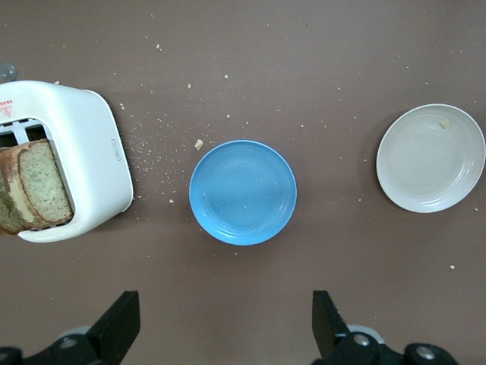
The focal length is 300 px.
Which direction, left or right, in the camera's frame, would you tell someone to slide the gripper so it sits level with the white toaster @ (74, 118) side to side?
left
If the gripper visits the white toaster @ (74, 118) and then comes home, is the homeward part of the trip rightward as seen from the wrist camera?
yes
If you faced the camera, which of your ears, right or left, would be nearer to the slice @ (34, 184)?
right
